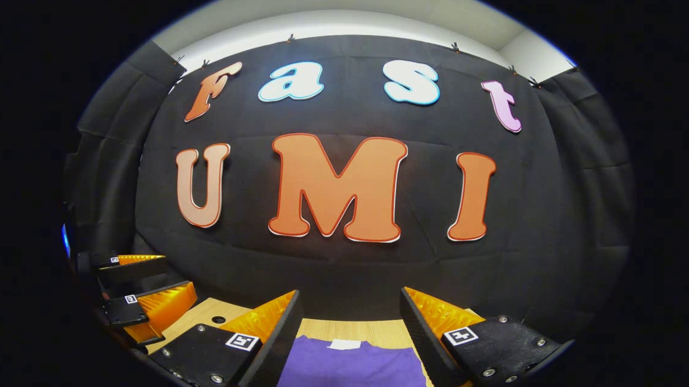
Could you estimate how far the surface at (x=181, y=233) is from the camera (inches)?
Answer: approximately 19.4 inches
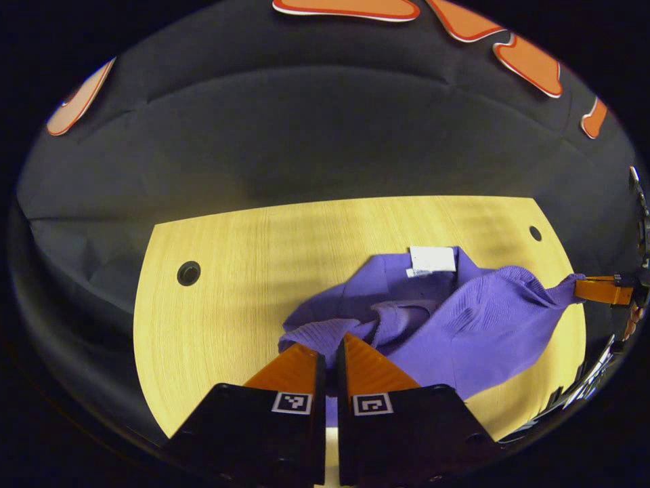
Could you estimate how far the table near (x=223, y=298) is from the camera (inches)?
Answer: approximately 13.4 inches
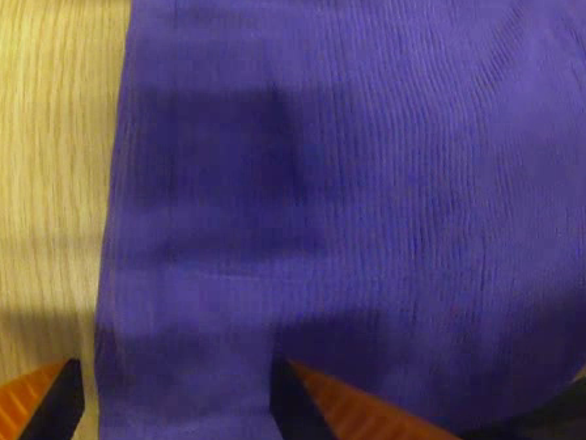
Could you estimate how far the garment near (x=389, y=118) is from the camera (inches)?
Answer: approximately 6.4 inches
